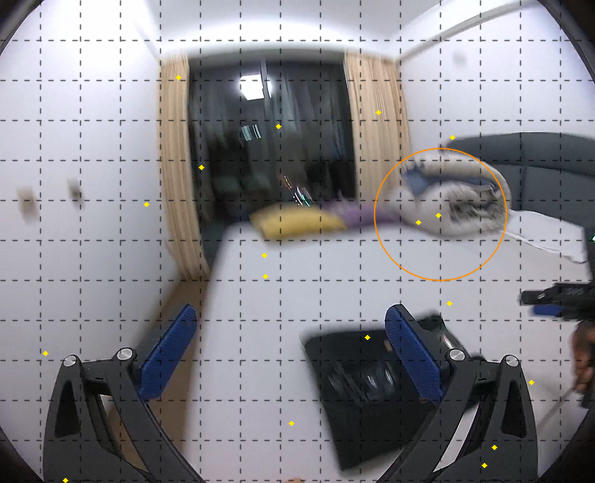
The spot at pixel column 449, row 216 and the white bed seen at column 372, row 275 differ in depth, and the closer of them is the white bed seen at column 372, row 275.
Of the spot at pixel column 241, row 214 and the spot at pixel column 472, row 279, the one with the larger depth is the spot at pixel column 241, row 214.
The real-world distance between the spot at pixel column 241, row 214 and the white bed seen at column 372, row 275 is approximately 216 cm.
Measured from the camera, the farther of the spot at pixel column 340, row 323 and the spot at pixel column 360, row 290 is the spot at pixel column 360, row 290.
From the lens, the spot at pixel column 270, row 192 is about 259 cm away.
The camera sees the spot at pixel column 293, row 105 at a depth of 231 cm.
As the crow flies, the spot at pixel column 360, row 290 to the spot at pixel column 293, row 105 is 244 cm.
